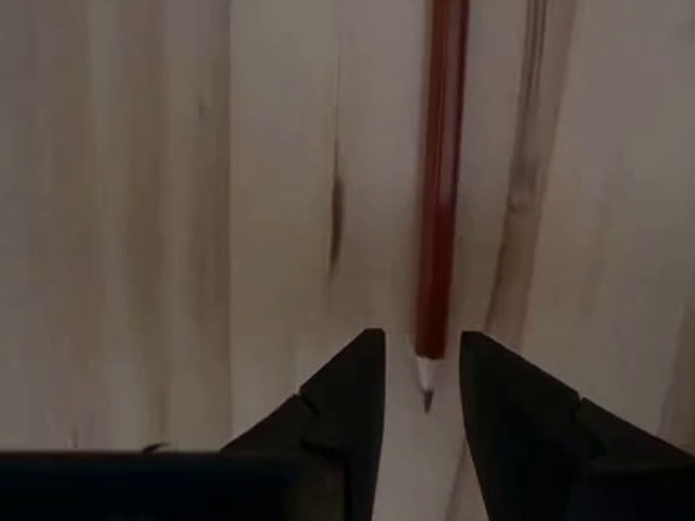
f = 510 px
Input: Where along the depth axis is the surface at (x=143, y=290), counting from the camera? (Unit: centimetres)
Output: It's about 10.8 cm away.
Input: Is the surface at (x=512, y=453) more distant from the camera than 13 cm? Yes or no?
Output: no
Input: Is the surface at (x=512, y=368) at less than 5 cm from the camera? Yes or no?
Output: no
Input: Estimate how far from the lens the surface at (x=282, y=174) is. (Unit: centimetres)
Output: It's about 10.6 cm away.
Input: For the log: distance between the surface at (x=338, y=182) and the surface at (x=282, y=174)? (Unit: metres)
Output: Best guess: 0.011 m.
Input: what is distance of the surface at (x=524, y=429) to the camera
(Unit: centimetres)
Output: About 7.0 cm from the camera.
